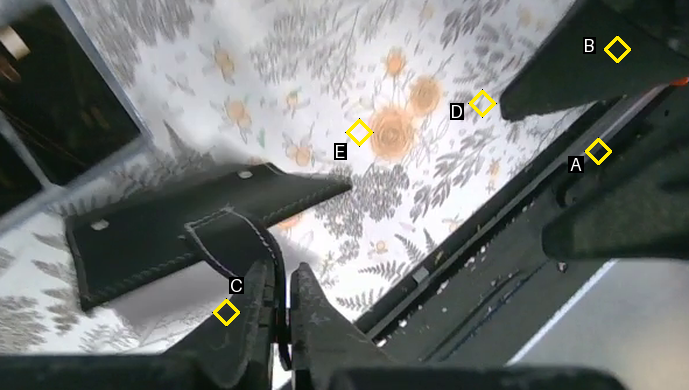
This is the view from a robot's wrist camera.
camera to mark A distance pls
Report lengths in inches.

20.3 in, roughly.

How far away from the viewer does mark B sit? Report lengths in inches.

That's 8.3 in.

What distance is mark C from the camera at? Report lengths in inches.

Maybe 3.9 in.

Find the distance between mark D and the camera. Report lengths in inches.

Maybe 17.5 in.

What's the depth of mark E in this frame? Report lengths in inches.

15.5 in from the camera.

